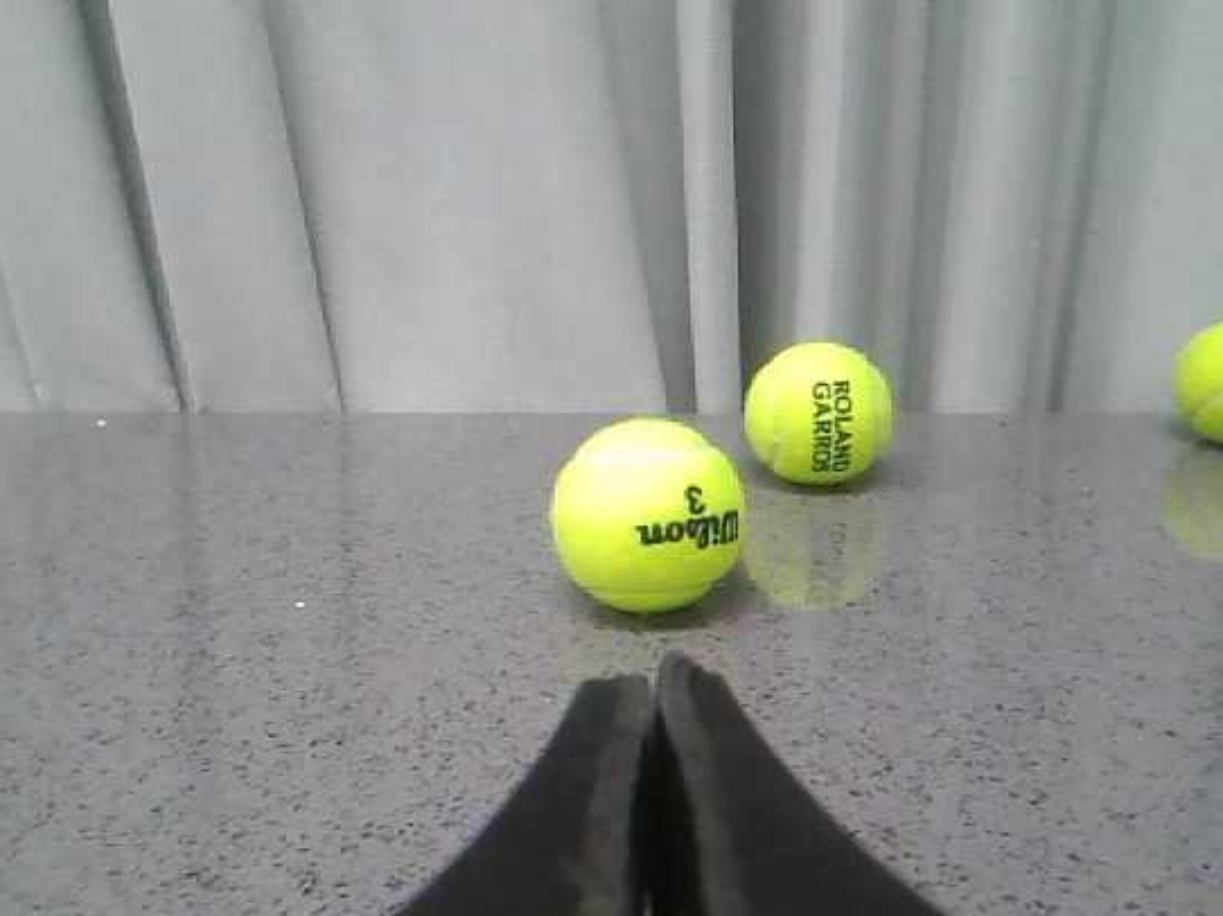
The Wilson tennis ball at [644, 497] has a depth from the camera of 36.2 cm.
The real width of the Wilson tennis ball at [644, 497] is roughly 6.6 cm.
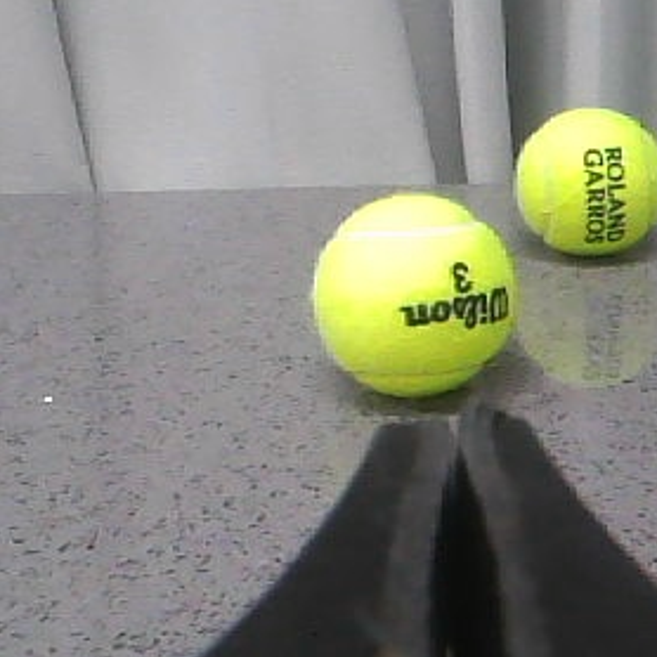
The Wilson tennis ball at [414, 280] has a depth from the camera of 36.3 cm.
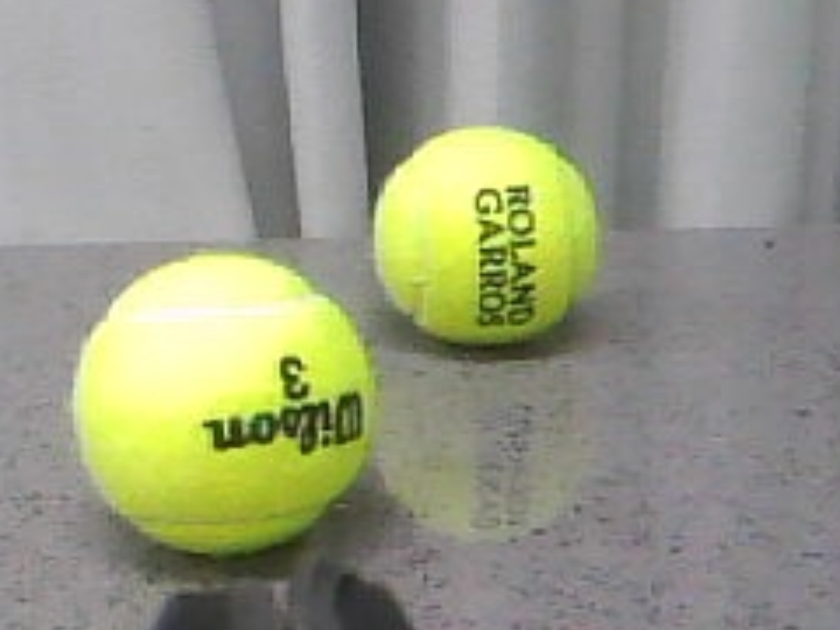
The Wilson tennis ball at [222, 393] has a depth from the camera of 36.3 cm.
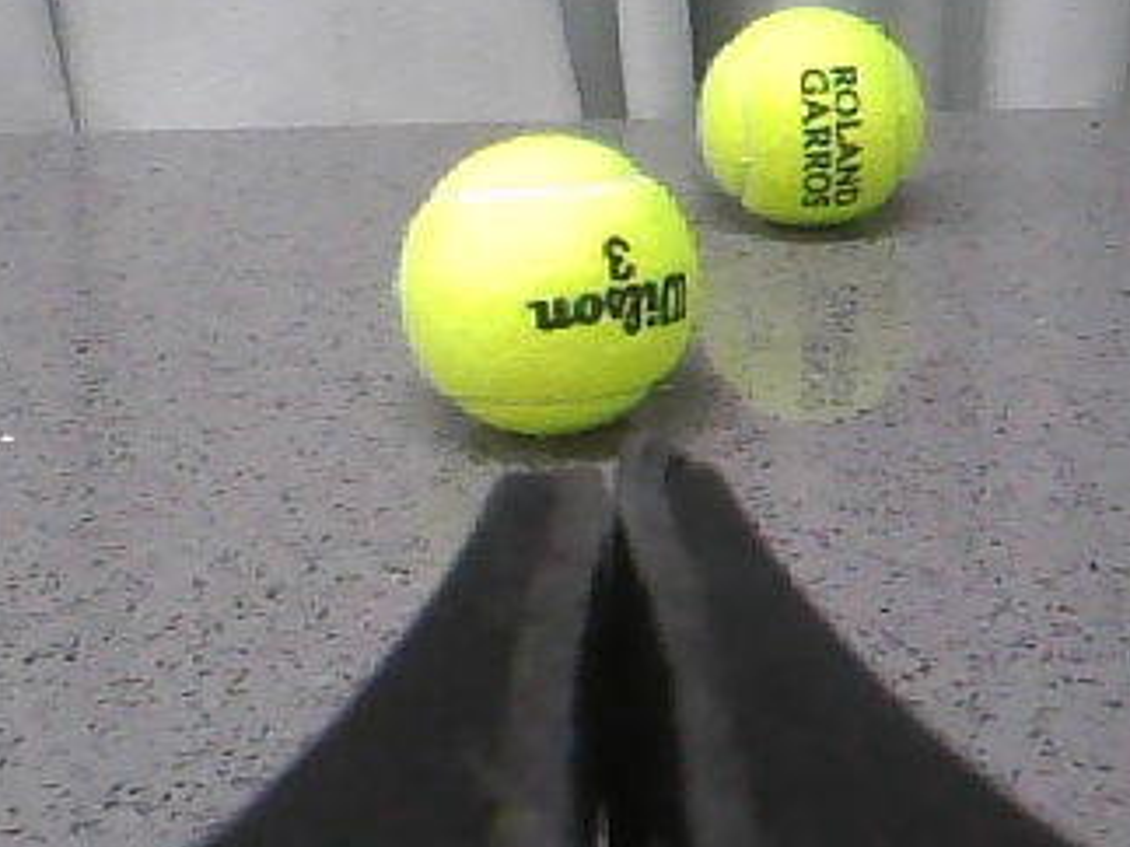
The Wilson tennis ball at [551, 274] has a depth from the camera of 36.3 cm.
